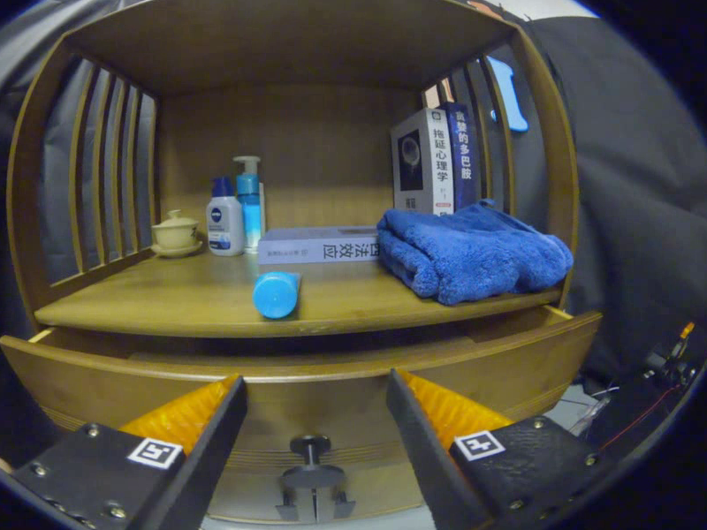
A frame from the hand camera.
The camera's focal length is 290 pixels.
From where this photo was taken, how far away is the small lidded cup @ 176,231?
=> Roughly 398 mm from the viewpoint.
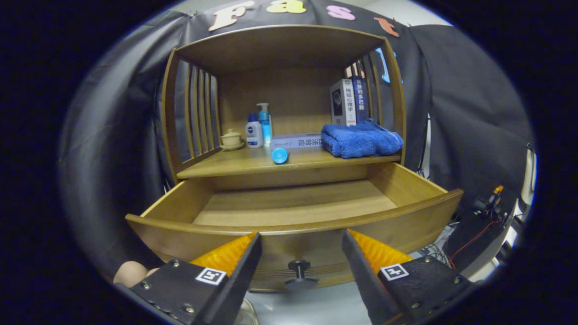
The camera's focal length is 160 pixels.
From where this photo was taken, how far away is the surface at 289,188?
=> Roughly 471 mm from the viewpoint.
